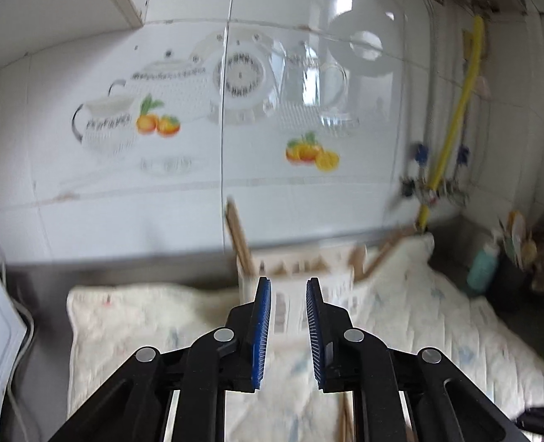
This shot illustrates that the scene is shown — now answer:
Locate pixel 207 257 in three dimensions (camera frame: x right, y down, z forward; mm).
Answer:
(-105, 59, 402)

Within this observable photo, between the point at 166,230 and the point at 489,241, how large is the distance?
0.699 metres

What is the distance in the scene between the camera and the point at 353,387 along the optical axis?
0.194 feet

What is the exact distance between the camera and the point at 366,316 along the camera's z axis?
16.91 inches

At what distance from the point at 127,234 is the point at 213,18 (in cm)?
35.3

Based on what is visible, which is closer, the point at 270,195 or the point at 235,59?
the point at 235,59

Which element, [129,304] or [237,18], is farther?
[129,304]

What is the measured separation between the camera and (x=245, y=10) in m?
0.281

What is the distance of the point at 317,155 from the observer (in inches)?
16.20

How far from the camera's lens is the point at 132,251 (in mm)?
379

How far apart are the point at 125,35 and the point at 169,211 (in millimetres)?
281

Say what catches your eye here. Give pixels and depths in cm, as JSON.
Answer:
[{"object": "holder", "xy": [298, 280], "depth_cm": 30.9}]

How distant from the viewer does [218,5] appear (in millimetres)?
267

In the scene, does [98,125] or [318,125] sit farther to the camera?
[318,125]

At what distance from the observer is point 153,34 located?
0.260m

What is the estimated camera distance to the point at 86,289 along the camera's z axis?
0.337m

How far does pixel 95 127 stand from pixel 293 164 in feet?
1.033

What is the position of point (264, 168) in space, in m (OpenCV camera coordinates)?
(-0.012, -0.081, 0.394)
